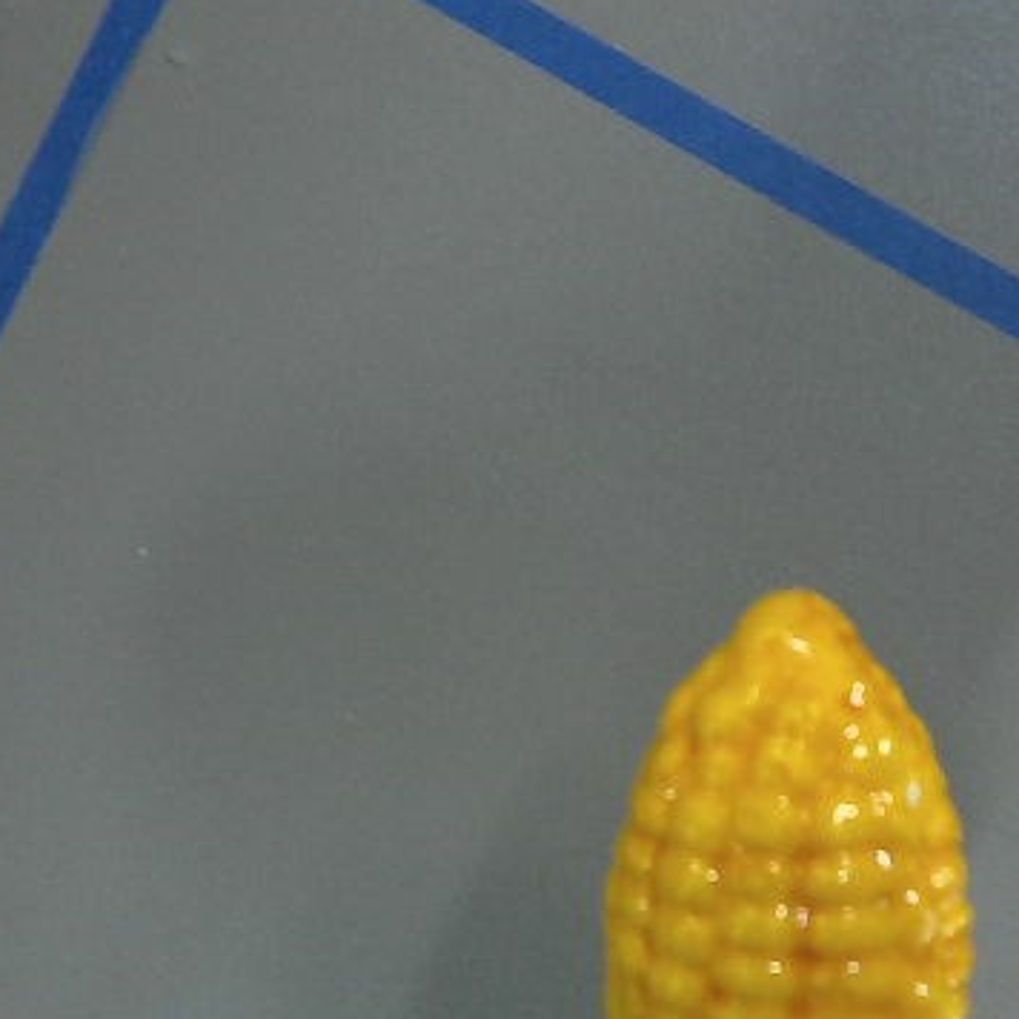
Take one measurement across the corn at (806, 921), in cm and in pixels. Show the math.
Physical size ≈ 5.0 cm
Edges: (608, 921), (968, 921)
Size in the image = 968 − 608 = 360 px
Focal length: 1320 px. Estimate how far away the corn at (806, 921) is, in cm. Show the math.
Distance from the camera = focal length × physical size ÷ size in the image = 1320 × 5.0 ÷ 360 = 18.3 cm
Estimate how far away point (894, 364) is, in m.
0.26
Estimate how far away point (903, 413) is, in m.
0.26
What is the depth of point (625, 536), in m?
0.26
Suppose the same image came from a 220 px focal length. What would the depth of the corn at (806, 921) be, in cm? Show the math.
Distance from the camera = focal length × physical size ÷ size in the image = 220 × 5.0 ÷ 360 = 3.1 cm
